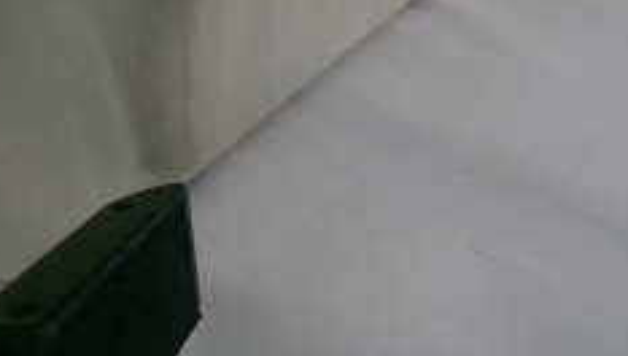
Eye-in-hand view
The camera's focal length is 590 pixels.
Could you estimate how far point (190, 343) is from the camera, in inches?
5.4 inches

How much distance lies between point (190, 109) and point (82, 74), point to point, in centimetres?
3.8 centimetres

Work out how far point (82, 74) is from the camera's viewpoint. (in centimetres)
11.5 centimetres

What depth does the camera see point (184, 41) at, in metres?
0.134 metres

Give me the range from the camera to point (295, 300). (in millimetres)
148 millimetres

